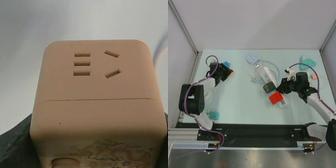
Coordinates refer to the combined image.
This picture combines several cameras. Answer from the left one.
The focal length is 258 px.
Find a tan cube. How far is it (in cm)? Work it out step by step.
Pixel: (97, 114)
Edge pixels: (32, 112), (163, 112)
Span in the image = 163 - 32 = 131 px
Physical span ≈ 5.4 cm
Depth = focal length × physical span / span in the image = 258 × 5.4 / 131 = 10.6 cm
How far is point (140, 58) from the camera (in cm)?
12.7
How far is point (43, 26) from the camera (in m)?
0.19
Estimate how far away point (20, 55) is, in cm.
18.3
